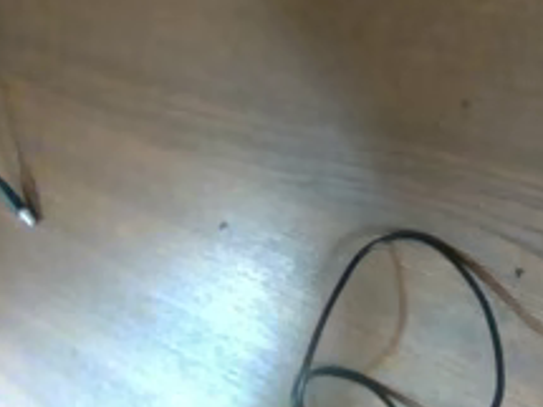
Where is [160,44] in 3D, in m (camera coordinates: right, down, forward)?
(-0.063, -0.094, 0.486)

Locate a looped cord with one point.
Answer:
(493,355)

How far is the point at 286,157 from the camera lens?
1.425 feet

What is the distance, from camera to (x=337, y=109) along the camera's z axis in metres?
0.403

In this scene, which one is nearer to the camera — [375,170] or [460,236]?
[460,236]

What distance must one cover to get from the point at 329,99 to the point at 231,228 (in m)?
0.109

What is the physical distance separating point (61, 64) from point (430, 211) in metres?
0.296

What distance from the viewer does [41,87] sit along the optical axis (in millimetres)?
583

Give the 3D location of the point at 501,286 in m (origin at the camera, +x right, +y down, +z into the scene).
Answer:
(0.103, 0.037, 0.359)

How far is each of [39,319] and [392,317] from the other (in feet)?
1.091

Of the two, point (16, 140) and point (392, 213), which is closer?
point (392, 213)

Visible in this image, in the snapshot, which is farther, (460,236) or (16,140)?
(16,140)

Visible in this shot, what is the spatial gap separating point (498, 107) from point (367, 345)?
0.147 m

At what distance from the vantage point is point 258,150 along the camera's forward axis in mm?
448

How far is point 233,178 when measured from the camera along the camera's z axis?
46.6 centimetres

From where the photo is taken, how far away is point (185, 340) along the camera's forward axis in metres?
0.528

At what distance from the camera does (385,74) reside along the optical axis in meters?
0.378

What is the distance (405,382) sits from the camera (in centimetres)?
41.1
